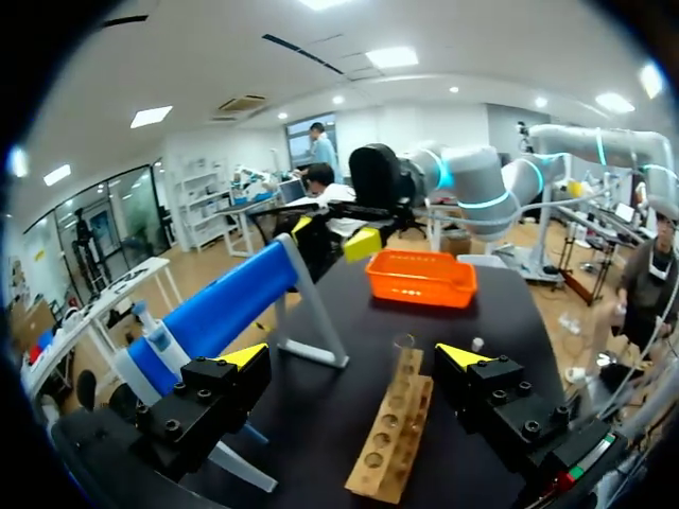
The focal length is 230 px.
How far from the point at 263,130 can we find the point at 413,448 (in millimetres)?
6532

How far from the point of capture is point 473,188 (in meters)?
0.32

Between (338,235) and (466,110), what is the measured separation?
15.811 feet

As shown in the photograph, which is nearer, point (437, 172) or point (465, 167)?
point (465, 167)

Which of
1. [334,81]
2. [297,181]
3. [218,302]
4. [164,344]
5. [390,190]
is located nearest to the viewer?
[164,344]

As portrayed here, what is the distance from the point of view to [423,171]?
13.13 inches

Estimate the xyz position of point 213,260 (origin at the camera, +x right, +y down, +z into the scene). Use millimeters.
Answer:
(-2199, -77, 3157)

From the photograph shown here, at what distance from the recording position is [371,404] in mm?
339

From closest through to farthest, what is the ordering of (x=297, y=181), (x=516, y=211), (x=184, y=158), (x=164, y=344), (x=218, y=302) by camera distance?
(x=164, y=344) < (x=218, y=302) < (x=516, y=211) < (x=297, y=181) < (x=184, y=158)

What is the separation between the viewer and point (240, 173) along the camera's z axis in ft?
7.64

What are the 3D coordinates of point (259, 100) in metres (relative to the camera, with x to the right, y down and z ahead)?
(-1.639, -2.976, 3.007)

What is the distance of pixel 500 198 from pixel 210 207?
4746mm

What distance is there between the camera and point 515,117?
322.9cm

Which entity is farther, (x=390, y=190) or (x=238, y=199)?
(x=238, y=199)

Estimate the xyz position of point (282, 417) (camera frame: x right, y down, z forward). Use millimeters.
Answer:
(-120, 270, 321)

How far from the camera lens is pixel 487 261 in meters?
1.72

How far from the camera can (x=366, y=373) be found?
0.40 meters

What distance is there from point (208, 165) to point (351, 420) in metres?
5.03

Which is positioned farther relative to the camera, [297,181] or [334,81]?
[334,81]

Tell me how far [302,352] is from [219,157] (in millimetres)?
5097

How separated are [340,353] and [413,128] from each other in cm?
520.7

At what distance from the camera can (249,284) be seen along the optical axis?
0.878ft

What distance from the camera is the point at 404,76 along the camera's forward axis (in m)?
2.60
